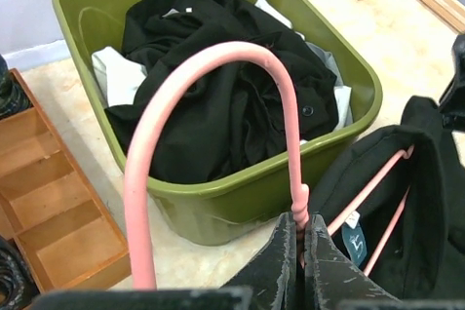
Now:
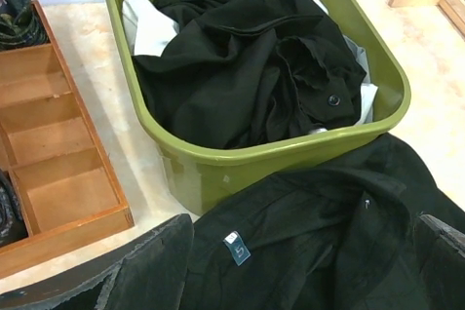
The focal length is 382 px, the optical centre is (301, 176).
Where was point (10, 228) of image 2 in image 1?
[22, 293]
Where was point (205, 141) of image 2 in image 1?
[187, 178]
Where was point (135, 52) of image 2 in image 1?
[109, 102]
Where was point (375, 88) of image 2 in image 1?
[349, 89]
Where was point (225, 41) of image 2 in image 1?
hidden
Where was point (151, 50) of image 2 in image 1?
[123, 98]
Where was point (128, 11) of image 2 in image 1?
[97, 63]
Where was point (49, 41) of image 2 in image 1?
[32, 105]
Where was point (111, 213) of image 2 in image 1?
[117, 260]
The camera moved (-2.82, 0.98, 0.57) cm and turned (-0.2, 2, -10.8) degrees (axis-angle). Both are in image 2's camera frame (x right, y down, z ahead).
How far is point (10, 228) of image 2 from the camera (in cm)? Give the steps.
Same point in image 1: (22, 293)
Lens distortion: too large to triangulate
Estimated depth ≈ 33.4 cm
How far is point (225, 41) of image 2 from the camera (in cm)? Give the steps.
Same point in image 1: hidden, so can't triangulate
Estimated depth ≈ 37.6 cm
